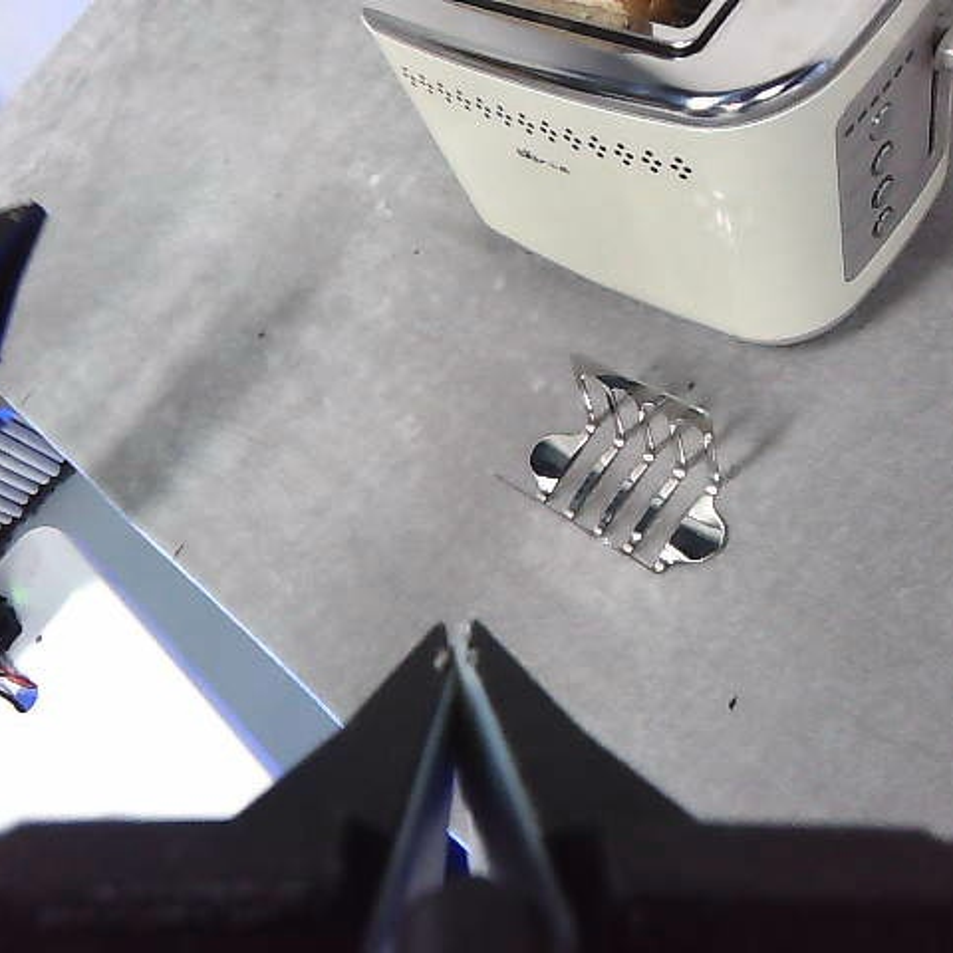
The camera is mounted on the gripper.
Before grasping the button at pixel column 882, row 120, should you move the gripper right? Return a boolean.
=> True
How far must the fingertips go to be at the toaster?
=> 27.3 cm.
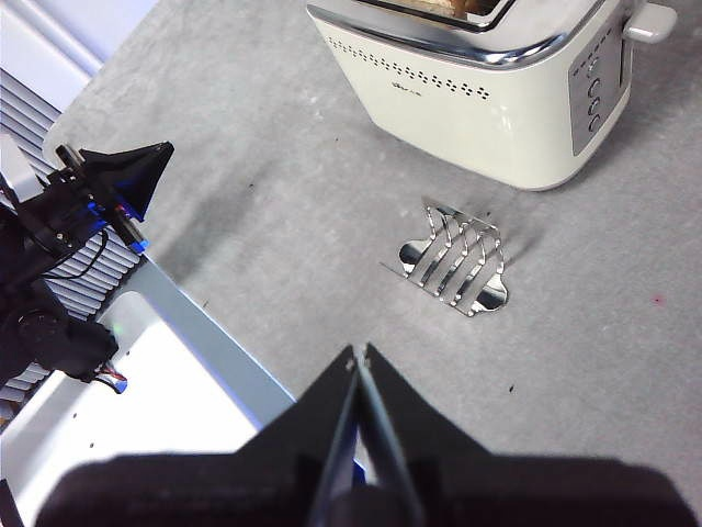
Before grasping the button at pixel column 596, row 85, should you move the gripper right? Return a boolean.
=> True
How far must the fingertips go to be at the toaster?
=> 27.4 cm.
